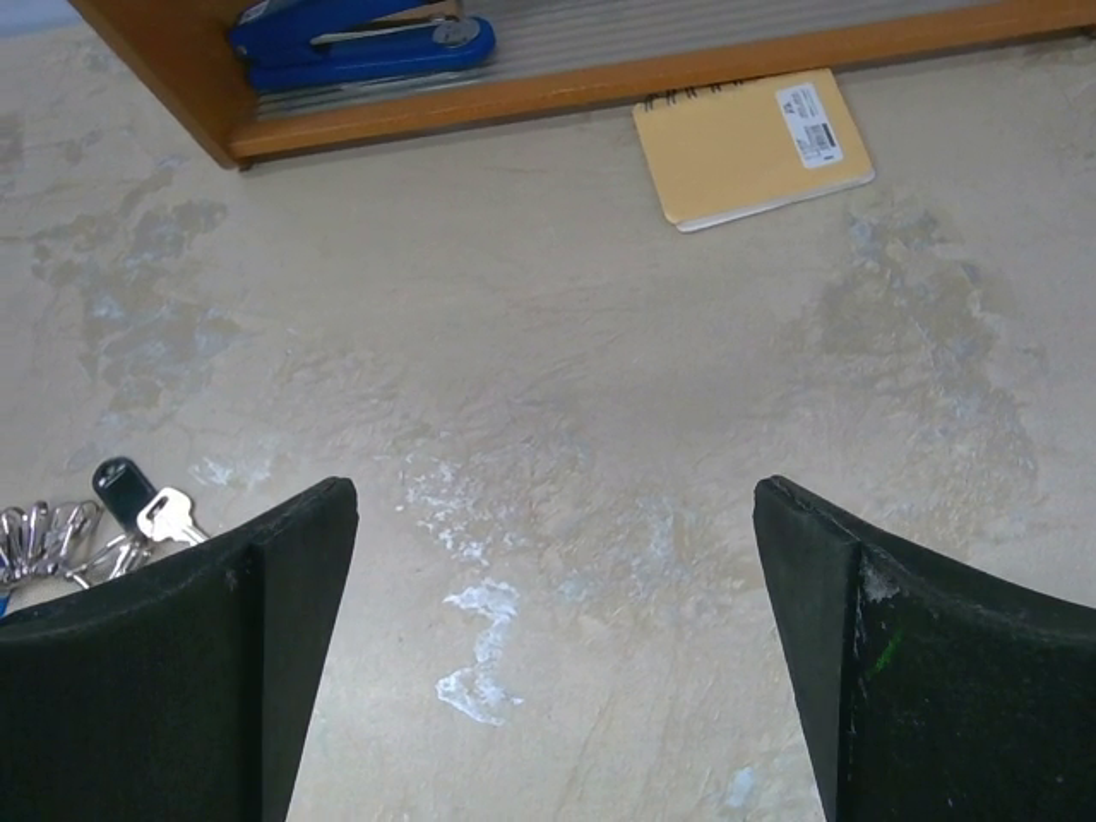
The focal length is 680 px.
Picture-wise, does getting the plain silver key to the tan notepad require moving it down or up? Answer: Up
The plain silver key: which way does the tan notepad have to move to get there, right or left? Answer: Left
Is a gripper opening of 20 cm wide enough to fit around the tan notepad? Answer: Yes
